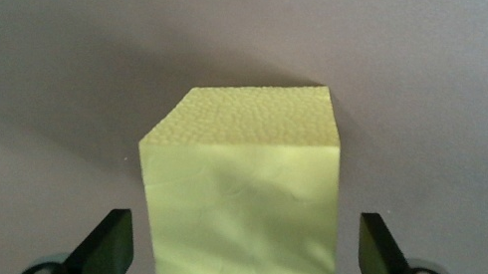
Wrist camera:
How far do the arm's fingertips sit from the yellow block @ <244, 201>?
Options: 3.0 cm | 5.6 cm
5.6 cm
